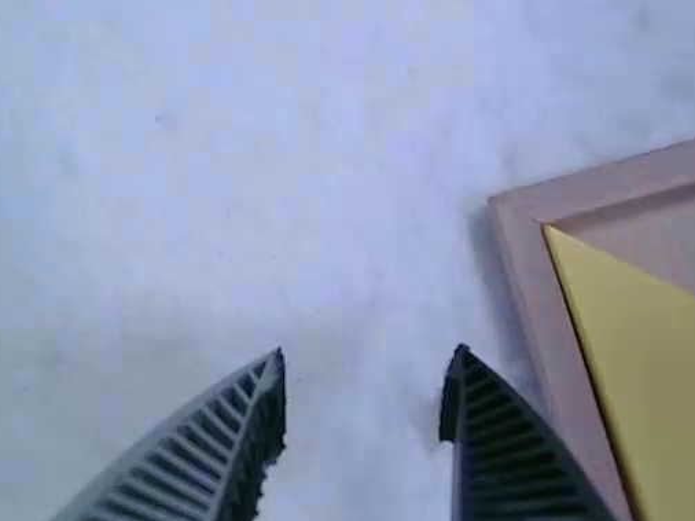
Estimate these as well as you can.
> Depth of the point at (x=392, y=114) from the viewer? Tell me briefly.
Close to 146 mm.
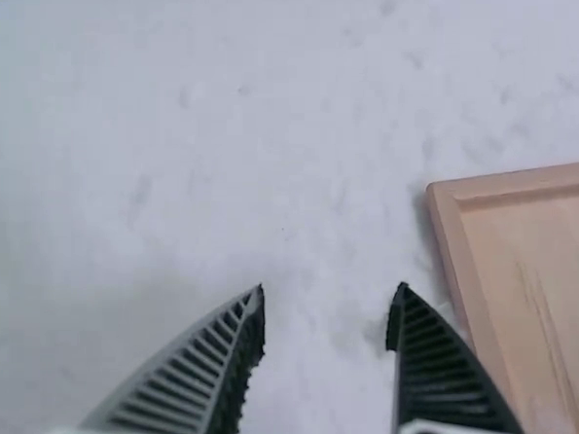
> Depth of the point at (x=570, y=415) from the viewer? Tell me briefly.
Close to 154 mm.
